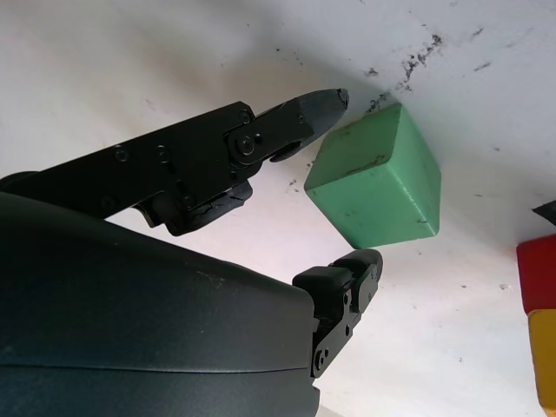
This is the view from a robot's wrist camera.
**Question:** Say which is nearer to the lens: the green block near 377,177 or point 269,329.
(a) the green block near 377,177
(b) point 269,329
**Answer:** (b) point 269,329

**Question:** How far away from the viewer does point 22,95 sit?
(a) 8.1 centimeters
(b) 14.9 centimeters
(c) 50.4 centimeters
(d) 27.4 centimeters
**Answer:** (d) 27.4 centimeters

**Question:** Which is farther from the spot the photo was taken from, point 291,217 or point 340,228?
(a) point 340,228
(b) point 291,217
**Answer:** (b) point 291,217

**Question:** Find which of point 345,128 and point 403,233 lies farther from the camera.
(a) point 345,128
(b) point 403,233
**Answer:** (a) point 345,128

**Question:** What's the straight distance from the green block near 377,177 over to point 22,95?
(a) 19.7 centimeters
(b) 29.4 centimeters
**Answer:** (b) 29.4 centimeters

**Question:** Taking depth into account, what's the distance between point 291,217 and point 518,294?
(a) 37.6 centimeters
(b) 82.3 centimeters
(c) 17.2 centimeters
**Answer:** (c) 17.2 centimeters

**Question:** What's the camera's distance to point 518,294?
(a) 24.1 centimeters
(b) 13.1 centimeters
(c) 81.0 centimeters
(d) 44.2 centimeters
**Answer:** (a) 24.1 centimeters

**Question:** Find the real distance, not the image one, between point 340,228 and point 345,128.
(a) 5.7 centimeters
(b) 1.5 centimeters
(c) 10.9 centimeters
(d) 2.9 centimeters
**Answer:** (a) 5.7 centimeters

